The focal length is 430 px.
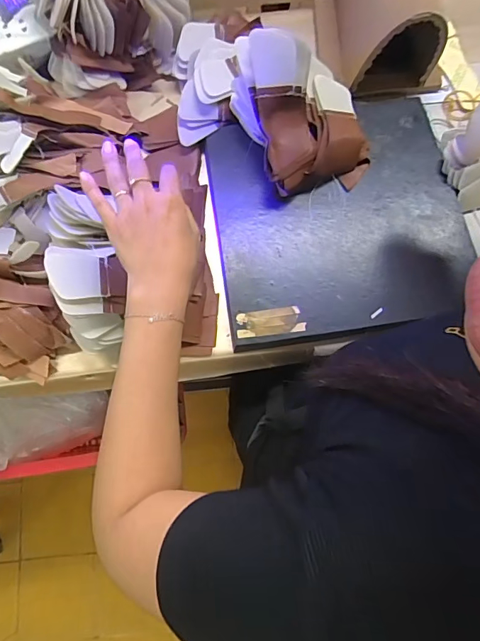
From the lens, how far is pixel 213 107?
556mm

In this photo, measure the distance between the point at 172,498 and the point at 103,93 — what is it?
53.6 cm

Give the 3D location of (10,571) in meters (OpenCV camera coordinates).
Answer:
(-0.603, 0.661, 1.114)

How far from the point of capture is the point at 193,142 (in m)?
0.571

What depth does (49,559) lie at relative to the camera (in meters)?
1.131

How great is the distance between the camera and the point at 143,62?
0.592 m

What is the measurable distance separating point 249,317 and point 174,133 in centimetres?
28.2

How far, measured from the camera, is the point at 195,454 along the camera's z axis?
1.127 m

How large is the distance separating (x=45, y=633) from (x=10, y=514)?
0.306 m

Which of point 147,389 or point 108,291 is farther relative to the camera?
point 108,291

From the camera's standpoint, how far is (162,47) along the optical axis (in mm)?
594

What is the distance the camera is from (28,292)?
0.500 metres

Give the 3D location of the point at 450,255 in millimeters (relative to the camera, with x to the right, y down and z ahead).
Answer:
(256, -79, 523)

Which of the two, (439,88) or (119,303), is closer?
(119,303)

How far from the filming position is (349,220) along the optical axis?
54.7 cm

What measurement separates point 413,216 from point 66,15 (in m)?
0.518

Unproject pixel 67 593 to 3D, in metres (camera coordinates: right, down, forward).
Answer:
(-0.453, 0.714, 1.111)

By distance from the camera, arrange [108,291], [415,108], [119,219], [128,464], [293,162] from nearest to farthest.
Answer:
[128,464], [119,219], [108,291], [293,162], [415,108]

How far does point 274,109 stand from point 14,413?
536 millimetres

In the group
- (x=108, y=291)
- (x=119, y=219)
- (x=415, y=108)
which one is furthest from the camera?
(x=415, y=108)

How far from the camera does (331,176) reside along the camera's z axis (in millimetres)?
549

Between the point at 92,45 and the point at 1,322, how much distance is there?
387 millimetres

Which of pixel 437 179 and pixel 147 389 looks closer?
pixel 147 389
